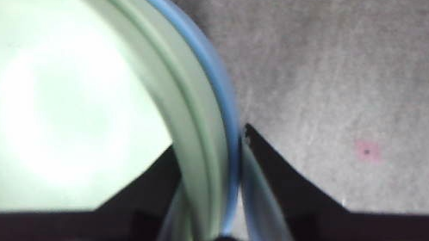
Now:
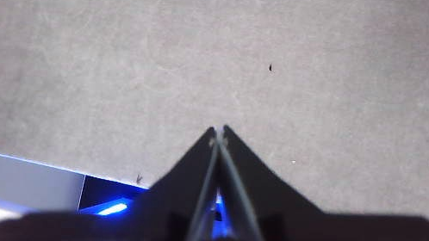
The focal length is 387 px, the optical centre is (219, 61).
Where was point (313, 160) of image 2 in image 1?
out of view
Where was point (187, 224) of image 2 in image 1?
on the gripper
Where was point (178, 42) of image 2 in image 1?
out of view
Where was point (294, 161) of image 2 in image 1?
out of view
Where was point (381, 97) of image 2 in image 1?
out of view
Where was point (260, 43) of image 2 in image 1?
out of view
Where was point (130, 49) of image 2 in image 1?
out of view
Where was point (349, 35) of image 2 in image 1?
out of view
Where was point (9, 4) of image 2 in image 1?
out of view
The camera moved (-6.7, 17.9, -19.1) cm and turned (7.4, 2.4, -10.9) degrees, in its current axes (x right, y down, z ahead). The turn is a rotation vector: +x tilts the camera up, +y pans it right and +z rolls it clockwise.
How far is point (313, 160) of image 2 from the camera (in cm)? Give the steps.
Same point in image 1: out of view, so can't triangulate
Depth by eye ≈ 34.7 cm
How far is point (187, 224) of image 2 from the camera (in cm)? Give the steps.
Same point in image 1: it moves with the camera, so can't triangulate
Depth by eye ≈ 7.4 cm
